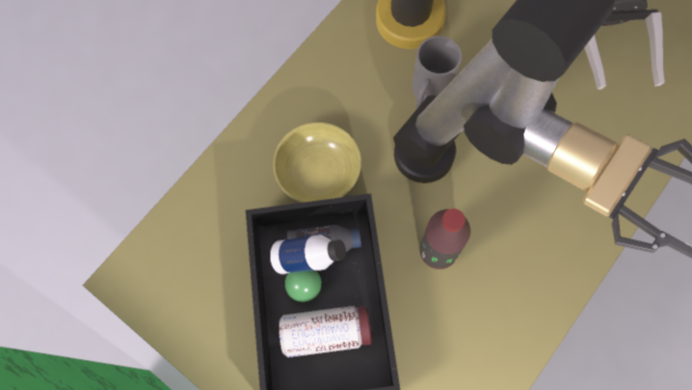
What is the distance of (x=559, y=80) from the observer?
1.135 m

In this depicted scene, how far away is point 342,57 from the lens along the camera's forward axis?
1162 mm

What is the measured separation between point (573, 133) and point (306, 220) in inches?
18.98

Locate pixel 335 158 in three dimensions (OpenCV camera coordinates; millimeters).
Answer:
(-17, -62, 1096)

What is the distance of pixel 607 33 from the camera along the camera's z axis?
1.162m

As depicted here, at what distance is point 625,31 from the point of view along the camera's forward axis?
116.2 cm

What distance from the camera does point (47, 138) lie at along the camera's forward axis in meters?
1.861

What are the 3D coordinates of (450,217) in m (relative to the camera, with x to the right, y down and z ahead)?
(0.143, 0.031, 0.867)

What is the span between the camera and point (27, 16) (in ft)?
6.544

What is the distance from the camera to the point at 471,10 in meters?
1.185

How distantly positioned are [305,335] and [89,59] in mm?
1382

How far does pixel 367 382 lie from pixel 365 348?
51 mm

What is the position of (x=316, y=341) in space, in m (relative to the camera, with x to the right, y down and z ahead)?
(-0.044, 0.217, 0.945)

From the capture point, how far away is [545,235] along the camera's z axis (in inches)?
41.24

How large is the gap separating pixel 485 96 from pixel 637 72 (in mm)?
545

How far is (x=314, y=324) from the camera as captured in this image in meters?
0.948

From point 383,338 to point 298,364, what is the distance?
0.455ft
